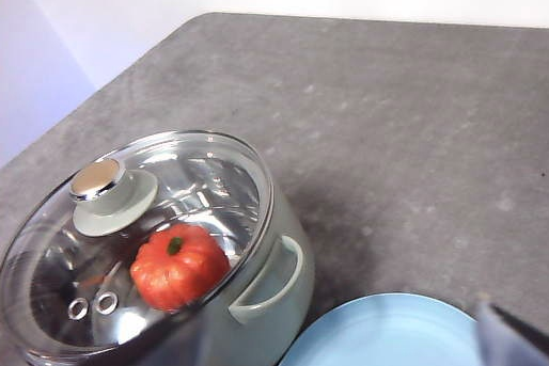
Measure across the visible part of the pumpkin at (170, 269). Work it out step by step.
Physical size: about 7.5 cm
Endpoints: (139, 292), (213, 240)
Apparent size = sqrt((213 - 139)^2 + (292 - 240)^2) = 90 px
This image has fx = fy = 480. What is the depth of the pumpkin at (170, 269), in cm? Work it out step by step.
Distance = focal length * physical size / apparent size = 480 * 7.5 / 90 = 40.0 cm
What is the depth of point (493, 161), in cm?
54.3
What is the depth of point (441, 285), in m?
0.455
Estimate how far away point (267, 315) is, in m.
0.371
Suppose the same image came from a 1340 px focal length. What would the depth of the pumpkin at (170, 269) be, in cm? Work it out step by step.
Distance = focal length * physical size / apparent size = 1340 * 7.5 / 90 = 111.7 cm
